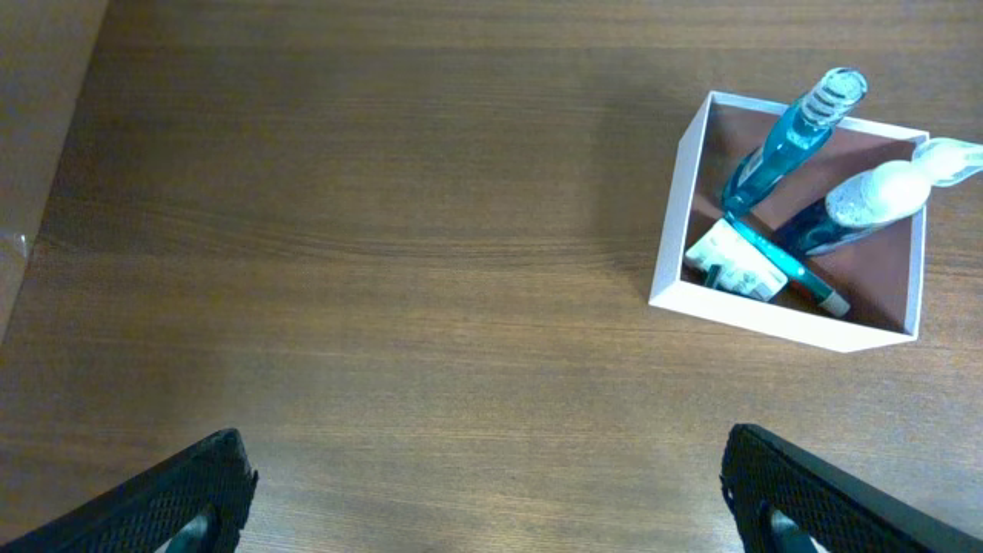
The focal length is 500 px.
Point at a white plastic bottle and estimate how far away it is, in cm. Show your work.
Pixel: (882, 194)
Opposite edges: (868, 171), (892, 222)
Apparent span = √((892 − 868)² + (222 − 171)²) = 56 px
Physical span ≈ 4.6 cm
Distance = focal length × physical span / apparent span = 500 × 4.6 / 56 = 41.1 cm
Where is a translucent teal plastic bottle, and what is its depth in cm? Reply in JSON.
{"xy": [800, 132], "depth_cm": 39.7}
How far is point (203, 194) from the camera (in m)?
0.566
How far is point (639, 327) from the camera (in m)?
0.499
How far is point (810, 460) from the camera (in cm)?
7.6
